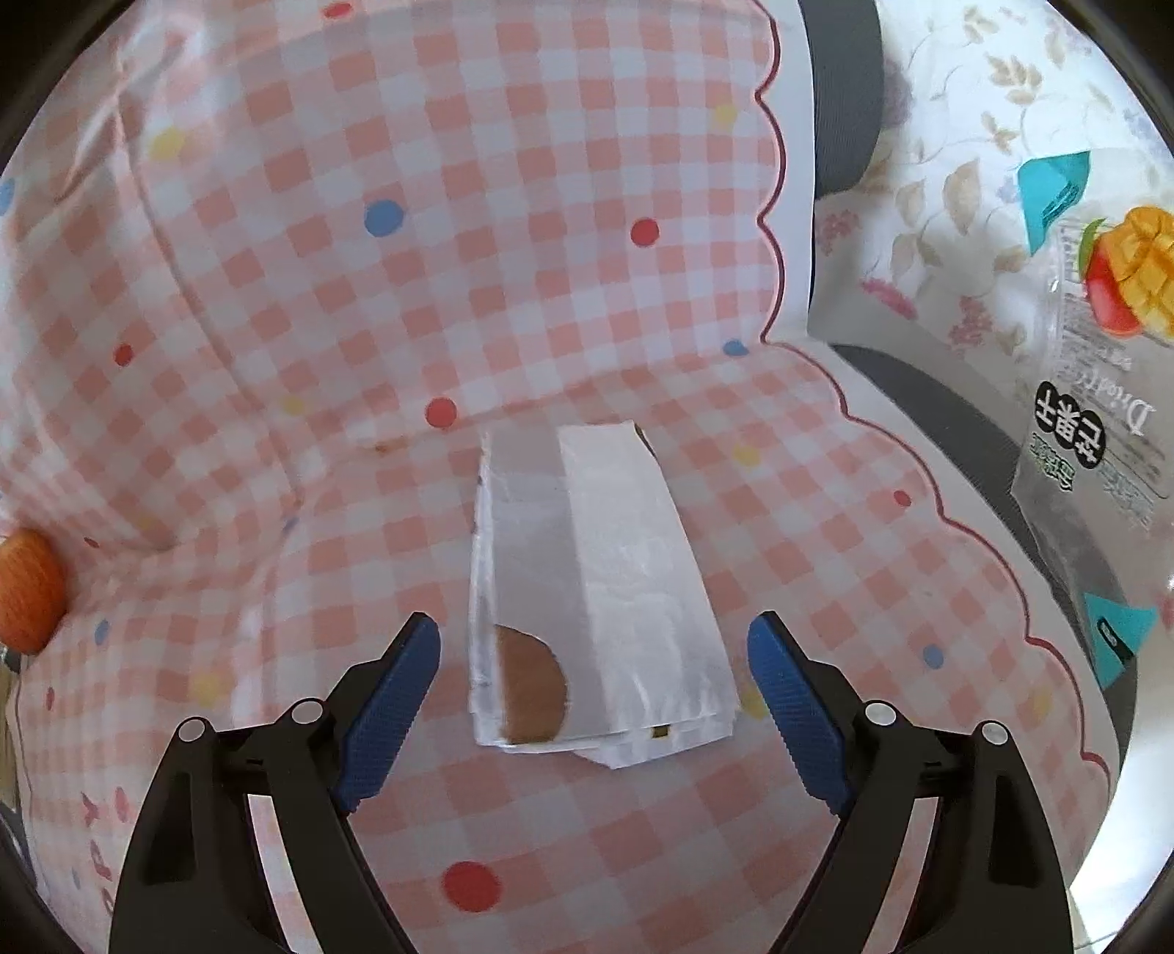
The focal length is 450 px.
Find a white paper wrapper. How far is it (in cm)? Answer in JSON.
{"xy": [585, 561], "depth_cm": 13.3}
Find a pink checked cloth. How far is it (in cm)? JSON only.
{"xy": [303, 243], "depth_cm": 12.0}
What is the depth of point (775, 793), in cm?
10.1
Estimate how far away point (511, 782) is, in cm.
10.2
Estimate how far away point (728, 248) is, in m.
0.199
